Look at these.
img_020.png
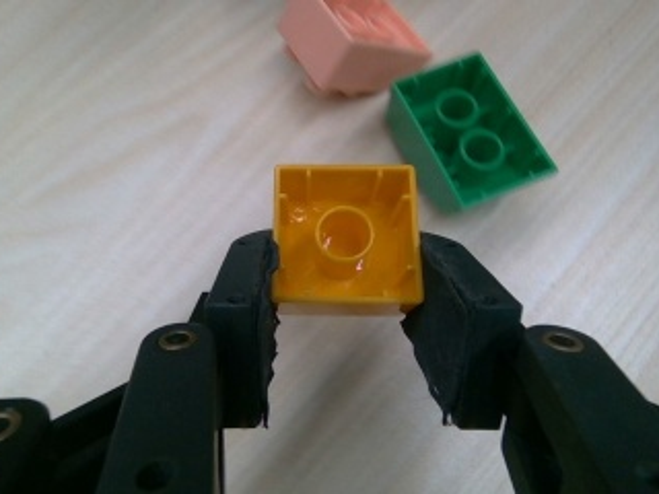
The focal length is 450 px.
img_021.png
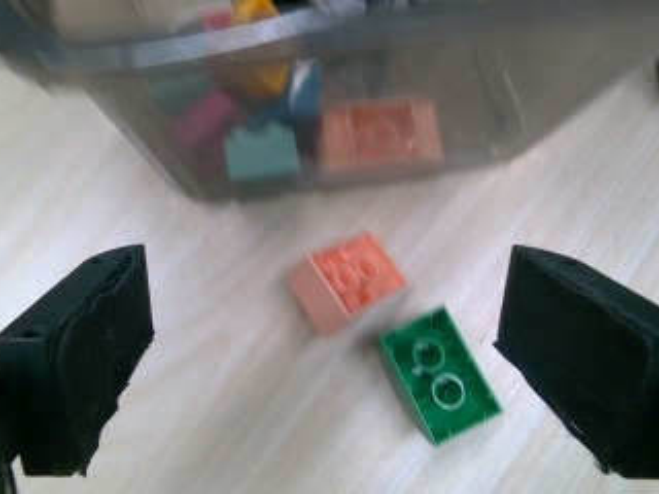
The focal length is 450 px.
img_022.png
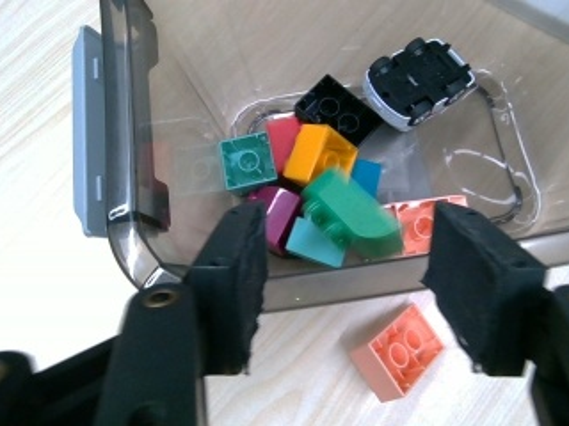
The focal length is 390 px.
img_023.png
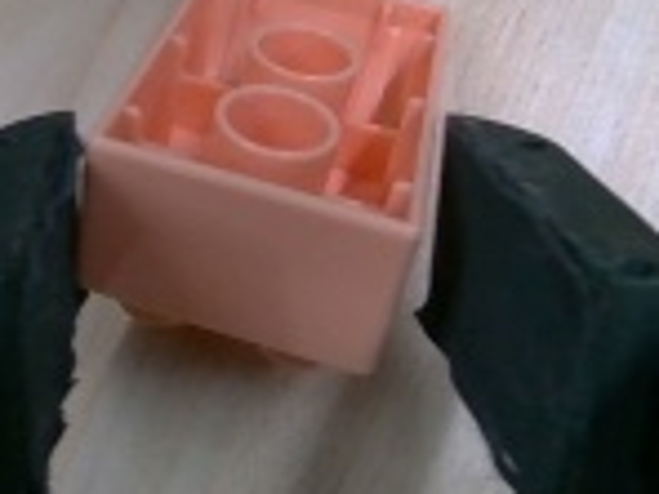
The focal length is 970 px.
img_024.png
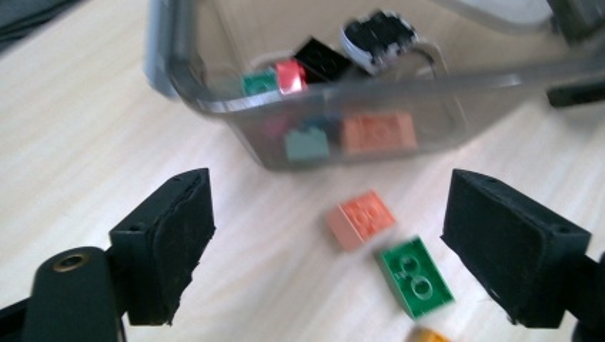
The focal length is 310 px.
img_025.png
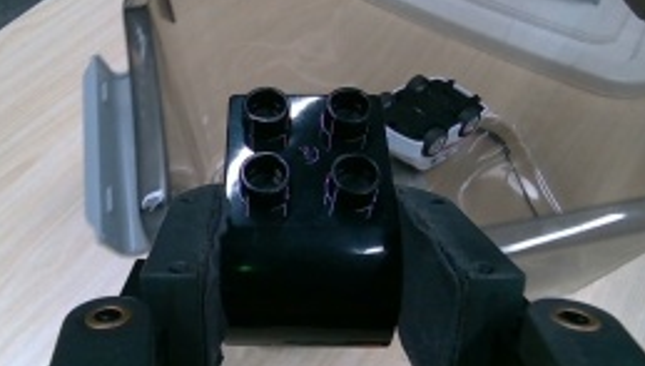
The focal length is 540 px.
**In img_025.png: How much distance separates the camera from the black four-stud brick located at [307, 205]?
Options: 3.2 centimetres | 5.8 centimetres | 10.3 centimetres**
10.3 centimetres

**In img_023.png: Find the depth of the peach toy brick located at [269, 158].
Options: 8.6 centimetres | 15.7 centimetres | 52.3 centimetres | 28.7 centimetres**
8.6 centimetres

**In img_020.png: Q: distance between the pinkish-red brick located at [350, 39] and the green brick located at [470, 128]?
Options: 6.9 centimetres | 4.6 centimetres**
4.6 centimetres

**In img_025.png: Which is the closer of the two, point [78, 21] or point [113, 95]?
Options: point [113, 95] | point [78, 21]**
point [113, 95]

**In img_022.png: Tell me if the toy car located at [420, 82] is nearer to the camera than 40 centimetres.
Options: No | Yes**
Yes

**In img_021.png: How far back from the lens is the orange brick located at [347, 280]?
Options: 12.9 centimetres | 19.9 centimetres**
19.9 centimetres

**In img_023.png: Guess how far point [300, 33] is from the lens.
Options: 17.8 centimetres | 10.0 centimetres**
10.0 centimetres

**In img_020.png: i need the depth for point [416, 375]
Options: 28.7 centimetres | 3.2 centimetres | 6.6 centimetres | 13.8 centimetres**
13.8 centimetres

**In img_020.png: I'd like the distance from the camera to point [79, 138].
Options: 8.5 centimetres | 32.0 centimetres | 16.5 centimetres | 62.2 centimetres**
16.5 centimetres

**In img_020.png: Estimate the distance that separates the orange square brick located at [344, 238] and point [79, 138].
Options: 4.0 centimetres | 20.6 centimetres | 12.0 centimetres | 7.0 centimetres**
12.0 centimetres

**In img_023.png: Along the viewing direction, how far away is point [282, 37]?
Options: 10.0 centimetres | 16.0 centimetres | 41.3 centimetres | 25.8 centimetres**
10.0 centimetres

